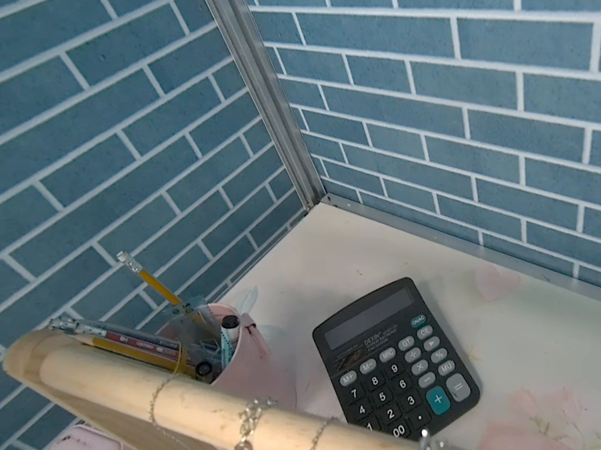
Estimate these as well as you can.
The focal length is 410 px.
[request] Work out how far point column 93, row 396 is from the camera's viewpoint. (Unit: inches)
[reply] Close to 7.9in.
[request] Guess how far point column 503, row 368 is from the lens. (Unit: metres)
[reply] Estimated at 0.366m.
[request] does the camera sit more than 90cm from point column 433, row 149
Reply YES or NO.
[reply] NO
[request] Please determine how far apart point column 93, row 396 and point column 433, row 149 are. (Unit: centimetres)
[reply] approx 38.7cm
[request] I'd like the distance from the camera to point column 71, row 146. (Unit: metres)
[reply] Maybe 0.514m.
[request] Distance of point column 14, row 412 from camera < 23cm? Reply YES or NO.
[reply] NO
